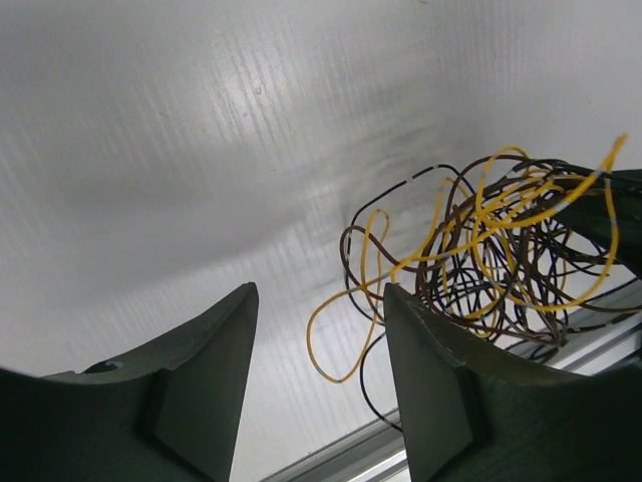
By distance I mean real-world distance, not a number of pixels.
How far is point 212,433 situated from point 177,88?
124 mm

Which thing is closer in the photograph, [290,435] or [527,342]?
[290,435]

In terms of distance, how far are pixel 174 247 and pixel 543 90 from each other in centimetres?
20.7

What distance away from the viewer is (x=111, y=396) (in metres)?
0.049

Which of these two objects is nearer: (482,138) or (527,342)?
(482,138)

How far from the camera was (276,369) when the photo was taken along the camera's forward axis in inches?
8.32

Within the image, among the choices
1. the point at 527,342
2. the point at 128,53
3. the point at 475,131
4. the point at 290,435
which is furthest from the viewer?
the point at 527,342

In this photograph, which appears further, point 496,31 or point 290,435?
point 290,435

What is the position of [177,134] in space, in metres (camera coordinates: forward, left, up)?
(0.156, 0.058, 0.045)

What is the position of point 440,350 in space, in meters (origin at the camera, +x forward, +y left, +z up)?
(0.083, -0.025, -0.022)

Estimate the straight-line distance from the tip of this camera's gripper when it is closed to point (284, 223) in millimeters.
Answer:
48

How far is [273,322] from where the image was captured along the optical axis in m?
0.201

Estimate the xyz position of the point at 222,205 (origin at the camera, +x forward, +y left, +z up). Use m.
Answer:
(0.172, 0.044, 0.018)

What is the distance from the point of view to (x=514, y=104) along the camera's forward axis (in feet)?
0.682

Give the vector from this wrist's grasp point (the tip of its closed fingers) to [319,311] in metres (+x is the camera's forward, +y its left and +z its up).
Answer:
(0.059, 0.000, -0.017)

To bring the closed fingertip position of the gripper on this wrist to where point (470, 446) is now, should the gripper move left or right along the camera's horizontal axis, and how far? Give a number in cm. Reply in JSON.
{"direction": "right", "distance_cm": 2.5}

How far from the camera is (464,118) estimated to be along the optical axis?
20.0 cm

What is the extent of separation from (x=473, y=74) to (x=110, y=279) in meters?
0.194

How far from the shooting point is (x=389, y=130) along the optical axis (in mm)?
188

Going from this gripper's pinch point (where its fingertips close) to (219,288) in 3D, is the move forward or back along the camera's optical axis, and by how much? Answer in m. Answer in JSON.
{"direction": "forward", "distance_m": 0.035}

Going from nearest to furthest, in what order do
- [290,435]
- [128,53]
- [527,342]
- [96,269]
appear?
[128,53]
[96,269]
[290,435]
[527,342]

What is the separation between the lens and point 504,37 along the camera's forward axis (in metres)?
0.192

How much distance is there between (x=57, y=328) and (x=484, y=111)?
22.5cm

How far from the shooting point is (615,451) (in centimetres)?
3.6

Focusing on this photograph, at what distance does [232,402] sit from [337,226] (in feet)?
0.352

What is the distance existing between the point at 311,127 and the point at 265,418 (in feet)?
0.520

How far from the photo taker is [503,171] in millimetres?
220
